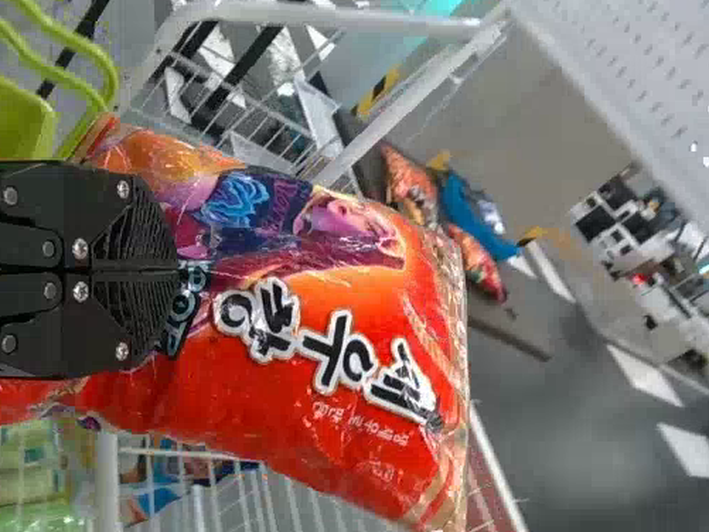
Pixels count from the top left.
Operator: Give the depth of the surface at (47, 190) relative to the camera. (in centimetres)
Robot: 11.9 cm.
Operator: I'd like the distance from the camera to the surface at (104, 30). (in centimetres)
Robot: 250.6 cm.
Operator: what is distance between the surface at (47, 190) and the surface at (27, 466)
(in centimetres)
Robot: 80.6 cm.
